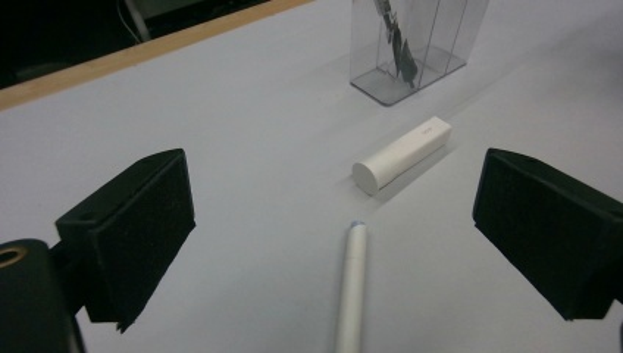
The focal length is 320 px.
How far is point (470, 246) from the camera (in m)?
0.211
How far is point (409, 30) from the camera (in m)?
0.259
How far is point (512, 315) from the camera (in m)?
0.182
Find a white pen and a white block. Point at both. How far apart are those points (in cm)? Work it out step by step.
White pen: at (351, 287), depth ≈ 18.7 cm
White block: at (400, 153), depth ≈ 24.1 cm
Gap in the image plane ≈ 9.3 cm
Depth gap = 24.1 − 18.7 = 5.4 cm
Total distance = √(gap in the image plane² + depth gap²) = √(9.3² + 5.4²) = 10.8 cm
